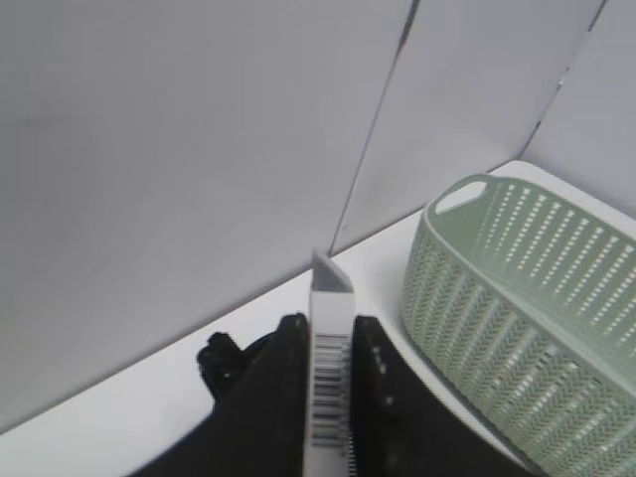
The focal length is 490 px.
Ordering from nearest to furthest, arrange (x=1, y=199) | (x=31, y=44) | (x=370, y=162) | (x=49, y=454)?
1. (x=31, y=44)
2. (x=1, y=199)
3. (x=49, y=454)
4. (x=370, y=162)

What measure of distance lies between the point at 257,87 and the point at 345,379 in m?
0.160

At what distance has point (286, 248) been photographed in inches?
13.30

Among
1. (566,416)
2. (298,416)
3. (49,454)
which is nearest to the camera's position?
(298,416)

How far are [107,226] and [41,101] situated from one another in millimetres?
65

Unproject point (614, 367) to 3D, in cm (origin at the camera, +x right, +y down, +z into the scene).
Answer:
(21.6, 10.7, 35.9)

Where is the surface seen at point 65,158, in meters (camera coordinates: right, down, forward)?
(-0.091, -0.022, 0.178)

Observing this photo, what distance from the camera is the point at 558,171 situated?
626 millimetres

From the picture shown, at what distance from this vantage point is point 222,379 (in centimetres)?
14.5

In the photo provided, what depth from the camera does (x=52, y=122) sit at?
0.167m

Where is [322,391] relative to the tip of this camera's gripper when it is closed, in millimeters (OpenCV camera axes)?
(-2, 1, -16)

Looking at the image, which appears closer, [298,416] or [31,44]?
[298,416]

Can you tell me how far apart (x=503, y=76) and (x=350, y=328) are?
40.1 centimetres

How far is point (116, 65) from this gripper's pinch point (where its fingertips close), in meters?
0.127

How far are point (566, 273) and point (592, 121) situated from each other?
28.8 centimetres

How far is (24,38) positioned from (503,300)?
0.775 feet

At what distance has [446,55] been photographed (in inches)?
13.49

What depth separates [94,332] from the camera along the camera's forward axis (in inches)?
9.57

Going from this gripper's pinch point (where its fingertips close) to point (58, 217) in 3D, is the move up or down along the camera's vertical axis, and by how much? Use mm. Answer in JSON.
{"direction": "up", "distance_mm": 37}

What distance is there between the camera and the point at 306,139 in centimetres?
28.0

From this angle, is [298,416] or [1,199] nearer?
[298,416]

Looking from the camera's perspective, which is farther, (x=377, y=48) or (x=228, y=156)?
(x=377, y=48)

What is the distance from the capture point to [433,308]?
0.303m

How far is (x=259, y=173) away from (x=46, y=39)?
0.130 m

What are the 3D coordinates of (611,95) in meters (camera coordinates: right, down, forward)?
(0.333, -0.141, 0.559)

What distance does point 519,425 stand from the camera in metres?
0.278

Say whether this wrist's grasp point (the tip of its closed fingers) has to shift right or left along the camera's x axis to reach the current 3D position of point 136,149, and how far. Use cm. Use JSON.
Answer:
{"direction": "left", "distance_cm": 7.6}
